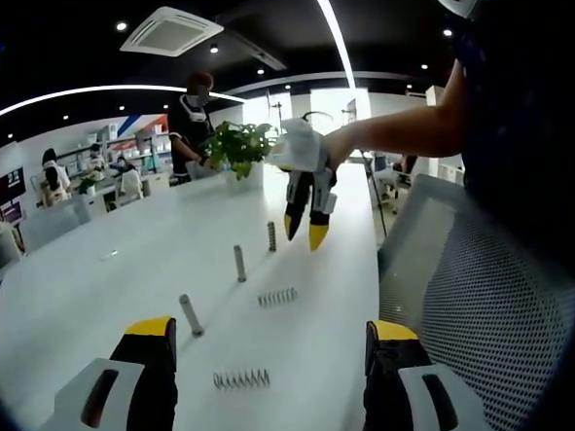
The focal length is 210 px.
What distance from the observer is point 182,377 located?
13.9 cm

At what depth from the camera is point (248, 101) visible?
513.3 cm

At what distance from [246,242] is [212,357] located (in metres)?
0.27

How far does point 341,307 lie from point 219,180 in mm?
1206

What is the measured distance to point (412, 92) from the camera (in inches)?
146.65

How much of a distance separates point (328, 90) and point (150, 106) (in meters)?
4.32

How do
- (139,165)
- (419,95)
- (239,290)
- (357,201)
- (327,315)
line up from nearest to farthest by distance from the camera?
(327,315), (239,290), (357,201), (139,165), (419,95)

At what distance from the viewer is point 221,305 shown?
0.25 metres

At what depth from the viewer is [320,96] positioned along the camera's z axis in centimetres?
454.3

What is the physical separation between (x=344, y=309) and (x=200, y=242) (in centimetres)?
34.0

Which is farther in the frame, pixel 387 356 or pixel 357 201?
pixel 357 201

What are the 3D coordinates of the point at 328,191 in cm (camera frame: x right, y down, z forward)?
(6.0, -3.6, 30.0)

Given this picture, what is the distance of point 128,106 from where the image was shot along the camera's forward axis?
3.14 metres

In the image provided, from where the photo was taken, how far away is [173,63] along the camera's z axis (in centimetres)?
267.0

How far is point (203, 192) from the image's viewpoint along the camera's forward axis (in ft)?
3.23

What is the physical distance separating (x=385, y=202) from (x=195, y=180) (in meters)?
2.97

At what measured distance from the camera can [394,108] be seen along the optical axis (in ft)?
13.30

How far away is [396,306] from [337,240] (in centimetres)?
20.5

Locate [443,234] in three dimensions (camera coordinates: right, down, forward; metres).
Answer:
(0.210, 0.023, 0.219)

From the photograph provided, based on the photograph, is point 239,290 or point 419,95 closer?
point 239,290

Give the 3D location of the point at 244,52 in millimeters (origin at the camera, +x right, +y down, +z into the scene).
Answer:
(-778, -3235, 3049)

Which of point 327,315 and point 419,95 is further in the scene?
point 419,95

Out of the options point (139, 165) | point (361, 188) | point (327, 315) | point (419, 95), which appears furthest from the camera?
point (419, 95)
